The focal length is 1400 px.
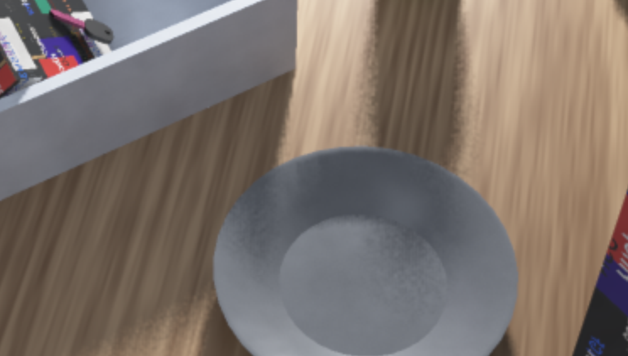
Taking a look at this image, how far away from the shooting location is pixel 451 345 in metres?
0.753

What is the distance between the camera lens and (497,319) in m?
0.755

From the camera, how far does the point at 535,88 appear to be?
876 millimetres

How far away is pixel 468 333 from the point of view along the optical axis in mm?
756

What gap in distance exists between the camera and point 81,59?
2.671ft

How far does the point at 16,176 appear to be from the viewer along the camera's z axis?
807 mm

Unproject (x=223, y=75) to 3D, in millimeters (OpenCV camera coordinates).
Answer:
(-55, -62, 845)

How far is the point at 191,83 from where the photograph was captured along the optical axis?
83.4 centimetres

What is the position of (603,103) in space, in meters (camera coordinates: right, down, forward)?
(0.176, -0.046, 0.870)

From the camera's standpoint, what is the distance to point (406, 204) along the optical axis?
0.810m

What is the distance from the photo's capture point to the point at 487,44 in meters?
0.897

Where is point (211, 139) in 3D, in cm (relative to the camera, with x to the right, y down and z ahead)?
(-6.2, -2.3, 84.6)
